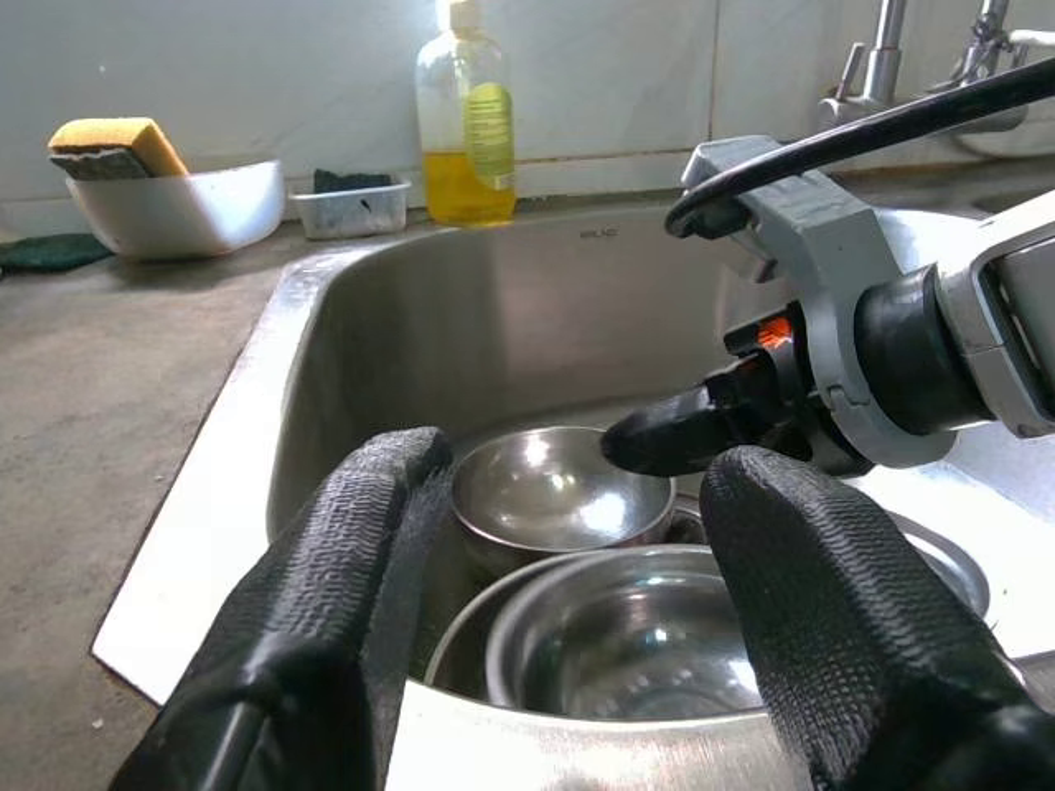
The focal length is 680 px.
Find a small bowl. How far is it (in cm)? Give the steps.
Position in the image: (200, 215)
Edge pixels: (174, 176), (182, 258)
Size in pixels = √((182 − 174)² + (258 − 176)²) = 82 px
Physical size ≈ 5.4 cm
Depth = focal length × physical size ÷ size in pixels = 680 × 5.4 ÷ 82 = 44.8 cm
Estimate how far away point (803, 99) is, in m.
0.60
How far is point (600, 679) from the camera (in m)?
0.31
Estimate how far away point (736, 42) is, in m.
0.57
